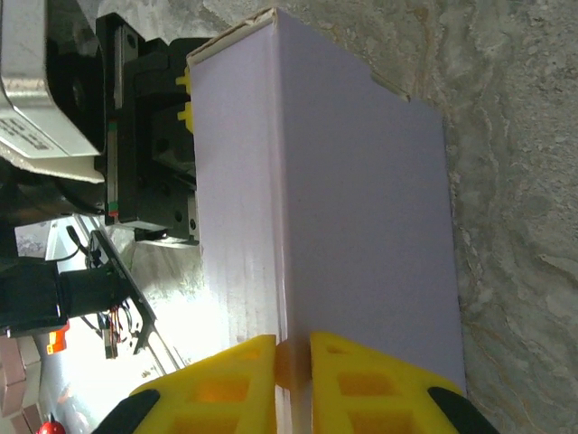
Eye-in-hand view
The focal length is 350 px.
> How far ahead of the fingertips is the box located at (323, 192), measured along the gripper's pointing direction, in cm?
2.7 cm more.
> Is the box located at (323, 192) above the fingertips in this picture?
Yes.
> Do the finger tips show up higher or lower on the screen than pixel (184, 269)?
The finger tips are lower in the photo.
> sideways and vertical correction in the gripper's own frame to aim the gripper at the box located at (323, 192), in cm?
It's 0.9 cm to the right and 3.5 cm up.
